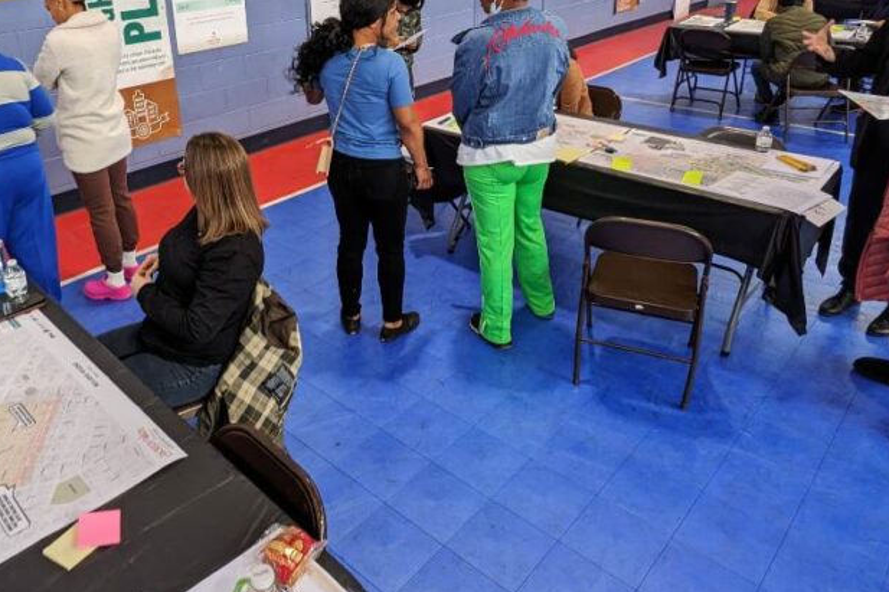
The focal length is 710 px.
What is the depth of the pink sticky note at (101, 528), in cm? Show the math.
Edges: (74, 527), (122, 527)
Real span: about 9.3 cm
Span in the image = 122 - 74 = 48 px
Depth = focal length * real span / span in the image = 710 * 9.3 / 48 = 137.6 cm
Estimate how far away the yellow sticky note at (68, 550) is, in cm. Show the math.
Edges: (43, 555), (77, 526)
Real span: about 8.5 cm
Span in the image = sqrt((77 - 43)^2 + (555 - 526)^2) = 45 px
Depth = focal length * real span / span in the image = 710 * 8.5 / 45 = 134.1 cm
